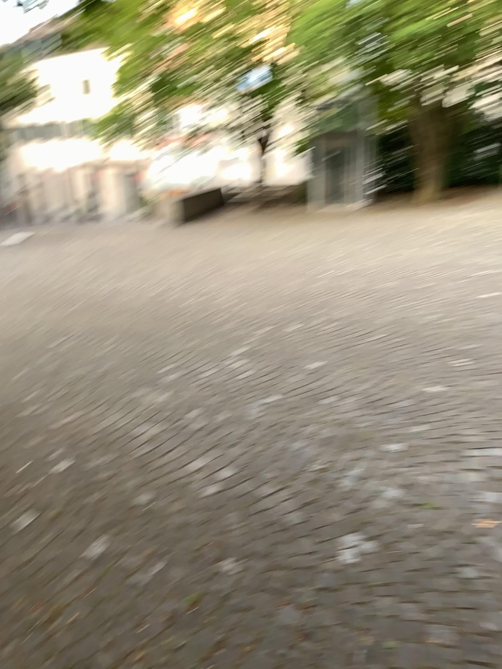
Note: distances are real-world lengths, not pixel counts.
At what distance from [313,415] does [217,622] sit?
5.78 ft

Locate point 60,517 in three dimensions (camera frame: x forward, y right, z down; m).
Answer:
(2.87, -0.99, 0.95)

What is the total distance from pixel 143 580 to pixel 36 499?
1.01 meters

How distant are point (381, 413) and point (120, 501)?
1.71 metres

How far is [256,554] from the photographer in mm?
2436

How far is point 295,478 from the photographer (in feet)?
9.75

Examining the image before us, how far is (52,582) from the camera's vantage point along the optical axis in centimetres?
243

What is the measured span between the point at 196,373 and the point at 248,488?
1894 millimetres

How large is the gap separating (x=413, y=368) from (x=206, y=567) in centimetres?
249

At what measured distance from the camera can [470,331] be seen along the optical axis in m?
4.95

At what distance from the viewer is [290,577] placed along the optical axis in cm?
228

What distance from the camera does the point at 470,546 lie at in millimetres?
2332

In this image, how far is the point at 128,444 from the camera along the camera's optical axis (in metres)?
3.55

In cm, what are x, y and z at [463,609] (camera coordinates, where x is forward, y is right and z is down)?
(205, 77, 102)

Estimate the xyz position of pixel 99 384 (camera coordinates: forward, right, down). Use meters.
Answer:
(4.63, -1.27, 0.43)

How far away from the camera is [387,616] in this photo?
2047 mm

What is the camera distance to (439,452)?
3.05 metres

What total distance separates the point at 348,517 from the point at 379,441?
74 cm
